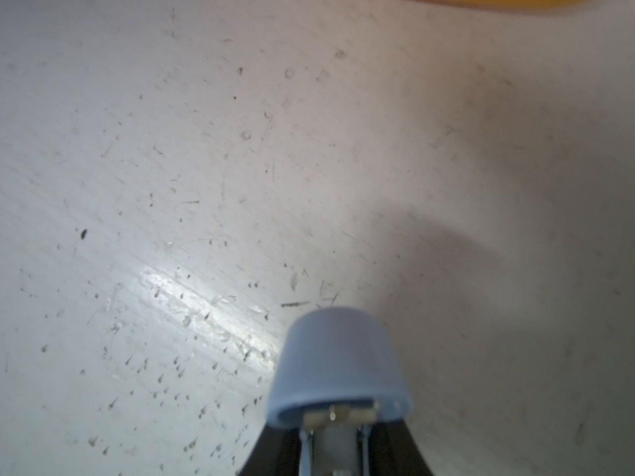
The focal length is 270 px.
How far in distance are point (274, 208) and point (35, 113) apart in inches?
4.32

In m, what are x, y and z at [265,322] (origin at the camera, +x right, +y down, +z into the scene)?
(-0.021, 0.032, 0.111)

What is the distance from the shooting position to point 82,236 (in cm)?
12.0

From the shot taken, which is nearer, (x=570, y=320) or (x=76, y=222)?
(x=570, y=320)

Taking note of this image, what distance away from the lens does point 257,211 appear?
111mm

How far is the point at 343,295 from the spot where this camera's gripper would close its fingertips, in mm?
31

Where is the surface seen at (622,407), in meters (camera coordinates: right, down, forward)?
(0.118, 0.061, 0.096)

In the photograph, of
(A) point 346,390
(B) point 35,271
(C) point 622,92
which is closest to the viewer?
(A) point 346,390

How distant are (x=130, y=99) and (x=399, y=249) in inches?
4.94

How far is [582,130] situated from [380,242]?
0.287 feet

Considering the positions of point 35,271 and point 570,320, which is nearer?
point 570,320

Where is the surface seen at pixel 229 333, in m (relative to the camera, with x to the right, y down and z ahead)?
(-0.036, 0.037, 0.113)

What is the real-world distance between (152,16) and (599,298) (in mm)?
208

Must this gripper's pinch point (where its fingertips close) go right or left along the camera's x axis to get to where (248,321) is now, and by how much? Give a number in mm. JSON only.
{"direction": "left", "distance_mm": 33}

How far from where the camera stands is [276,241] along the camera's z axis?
0.11m

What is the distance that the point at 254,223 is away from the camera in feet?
0.36

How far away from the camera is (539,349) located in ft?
0.33

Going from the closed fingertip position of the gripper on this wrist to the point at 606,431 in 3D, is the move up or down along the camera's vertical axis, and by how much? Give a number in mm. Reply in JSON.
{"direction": "down", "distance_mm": 21}

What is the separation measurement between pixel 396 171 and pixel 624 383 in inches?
4.60

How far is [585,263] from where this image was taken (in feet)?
0.32

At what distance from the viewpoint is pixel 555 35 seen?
0.315 feet

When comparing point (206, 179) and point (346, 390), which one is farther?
point (206, 179)

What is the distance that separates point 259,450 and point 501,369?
0.307 ft

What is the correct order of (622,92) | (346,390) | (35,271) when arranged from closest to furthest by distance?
(346,390) → (622,92) → (35,271)

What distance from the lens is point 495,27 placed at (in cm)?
9.8

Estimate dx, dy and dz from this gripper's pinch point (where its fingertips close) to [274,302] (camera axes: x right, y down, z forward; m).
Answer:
(-0.023, -0.024, 0.016)

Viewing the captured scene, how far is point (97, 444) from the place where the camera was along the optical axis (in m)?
0.12
